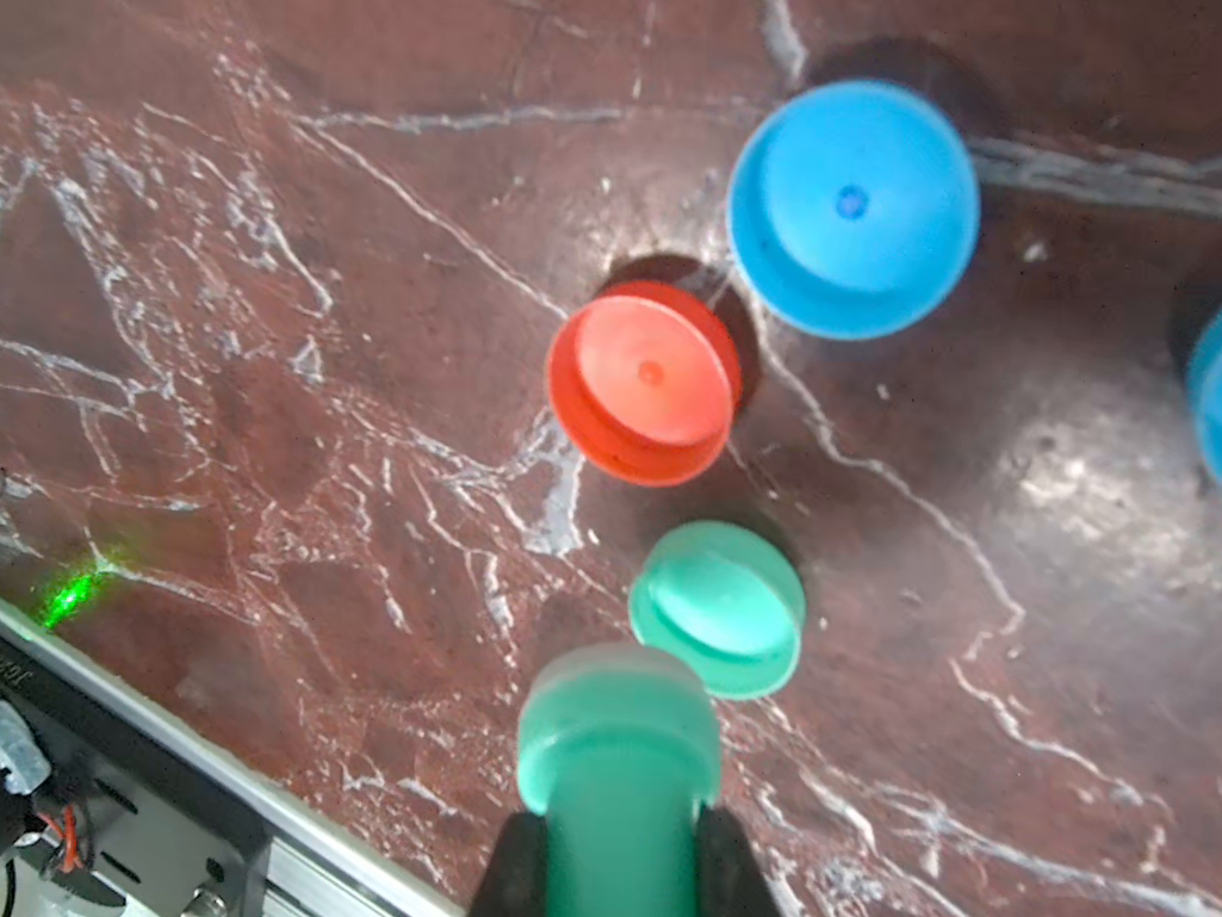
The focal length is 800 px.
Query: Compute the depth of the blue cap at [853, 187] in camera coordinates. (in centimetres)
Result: That's 9 centimetres.
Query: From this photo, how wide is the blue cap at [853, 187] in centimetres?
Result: It's about 3 centimetres across.
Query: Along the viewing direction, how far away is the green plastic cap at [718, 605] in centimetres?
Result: That's 13 centimetres.
